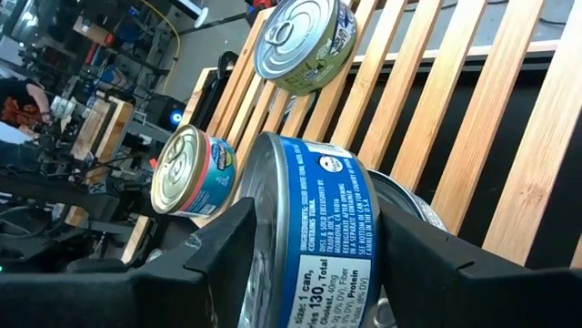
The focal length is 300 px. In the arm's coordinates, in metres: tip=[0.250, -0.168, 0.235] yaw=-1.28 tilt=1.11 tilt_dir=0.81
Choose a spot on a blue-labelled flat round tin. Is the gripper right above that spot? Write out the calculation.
Blue-labelled flat round tin: at (304, 228)
Going straight down, the gripper lands at: (317, 211)
Offset right in the image ≈ 0.012 m, ignoring height (the point only appears left of the landing spot because of the viewpoint)
Offset up in the image ≈ -0.014 m
Image right, in the arm's axes = (cos(yaw), sin(yaw)) = (cos(-1.28), sin(-1.28)) = (0.287, -0.958)
Image up, in the arm's axes = (-sin(yaw), cos(yaw)) = (0.958, 0.287)
Move = offset right · image right + offset up · image up = 0.012 · (0.287, -0.958) + (-0.014) · (0.958, 0.287) = (-0.010, -0.016) m
New position = tip + move = (0.250, -0.168) + (-0.010, -0.016) = (0.240, -0.184) m
Distance to move = √((-0.010)² + (-0.016)²) = 0.019 m
Lined up (within 0.02 m)? 0.019 < 0.02, so yes
